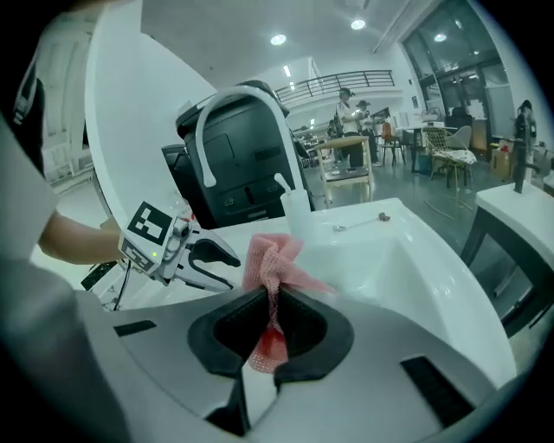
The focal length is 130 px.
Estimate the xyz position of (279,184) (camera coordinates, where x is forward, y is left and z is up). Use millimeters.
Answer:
(623, -18, 169)

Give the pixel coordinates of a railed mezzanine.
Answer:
[342,81]

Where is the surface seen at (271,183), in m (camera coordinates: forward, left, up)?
(0.621, 0.020, 0.173)

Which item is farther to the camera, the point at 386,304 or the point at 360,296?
the point at 360,296

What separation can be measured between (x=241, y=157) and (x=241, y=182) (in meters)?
0.124

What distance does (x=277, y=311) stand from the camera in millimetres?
98

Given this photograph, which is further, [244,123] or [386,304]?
[244,123]

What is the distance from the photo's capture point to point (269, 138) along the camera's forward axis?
53.3 cm

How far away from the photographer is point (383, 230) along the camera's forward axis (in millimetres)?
236

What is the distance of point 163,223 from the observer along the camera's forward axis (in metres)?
0.159

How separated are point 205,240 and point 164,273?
0.094 m

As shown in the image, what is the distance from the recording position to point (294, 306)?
0.259ft

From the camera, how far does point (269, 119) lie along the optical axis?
497mm

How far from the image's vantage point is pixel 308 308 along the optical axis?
0.067m

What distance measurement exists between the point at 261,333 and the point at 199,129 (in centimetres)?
37.1

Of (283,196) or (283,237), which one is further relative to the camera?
(283,196)

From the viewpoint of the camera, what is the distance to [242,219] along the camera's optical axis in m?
0.713

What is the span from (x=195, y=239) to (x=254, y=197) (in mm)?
464
